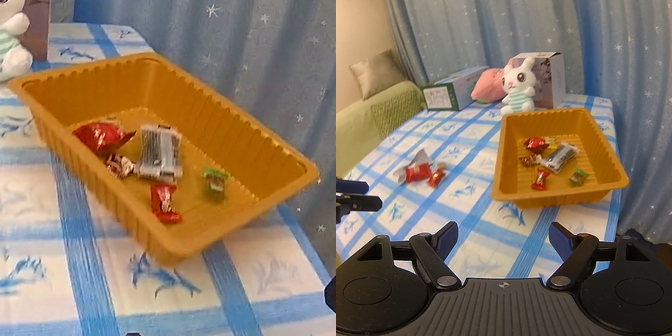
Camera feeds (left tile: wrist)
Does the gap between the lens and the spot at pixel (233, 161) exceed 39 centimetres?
yes
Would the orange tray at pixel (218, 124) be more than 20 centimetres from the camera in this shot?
yes
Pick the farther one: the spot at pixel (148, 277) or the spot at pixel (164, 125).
That's the spot at pixel (164, 125).
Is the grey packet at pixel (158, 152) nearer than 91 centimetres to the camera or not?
yes
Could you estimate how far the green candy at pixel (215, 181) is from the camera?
The camera is 47.6 centimetres from the green candy at pixel (215, 181).
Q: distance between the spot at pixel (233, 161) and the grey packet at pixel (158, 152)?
Roughly 9.2 centimetres.
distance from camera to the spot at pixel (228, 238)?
It's roughly 43.8 centimetres from the lens.
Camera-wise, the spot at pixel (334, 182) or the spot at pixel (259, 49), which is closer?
It's the spot at pixel (259, 49).
